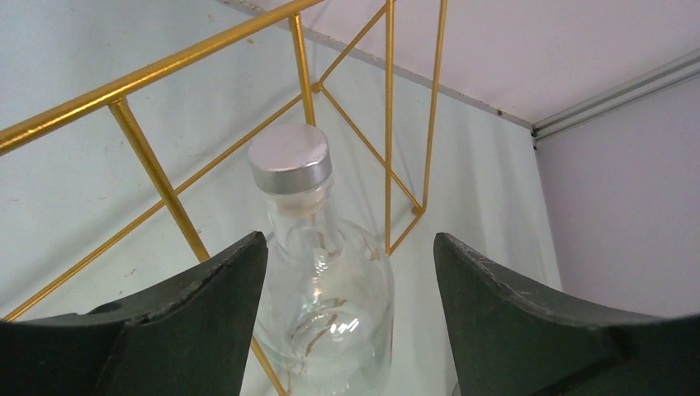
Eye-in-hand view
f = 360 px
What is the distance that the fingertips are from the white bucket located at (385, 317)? I can't spot any white bucket.
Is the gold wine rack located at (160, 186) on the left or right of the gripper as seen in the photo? left
